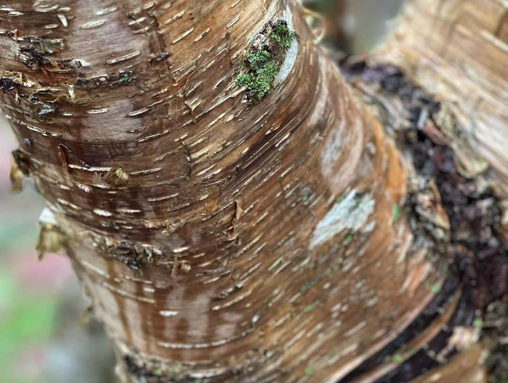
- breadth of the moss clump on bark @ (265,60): 2 cm.
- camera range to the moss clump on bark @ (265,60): 36 cm.
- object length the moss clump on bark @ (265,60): 4 cm.
